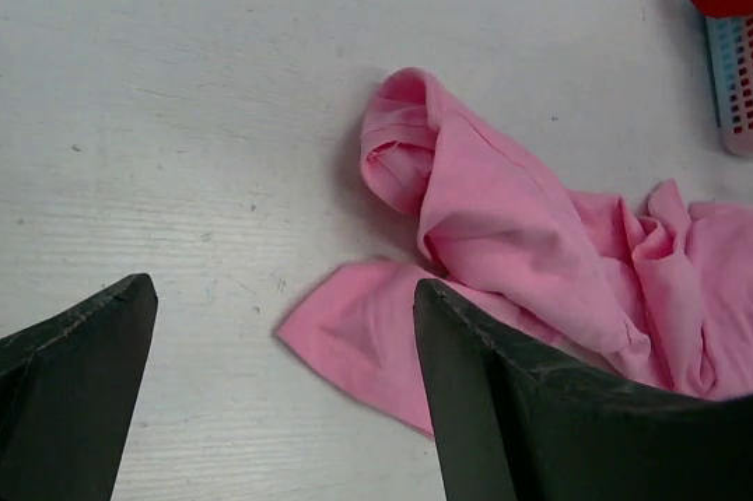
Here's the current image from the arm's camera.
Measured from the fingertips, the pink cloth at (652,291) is 36.9 centimetres away.
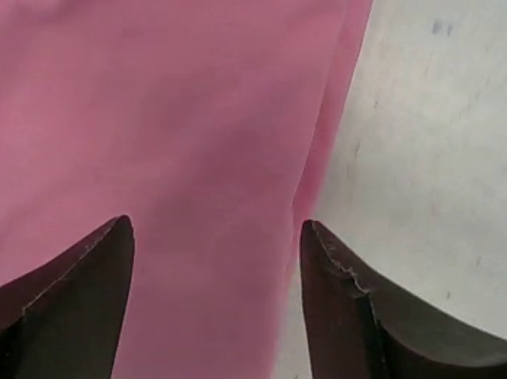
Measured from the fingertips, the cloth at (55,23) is 11.5 centimetres away.
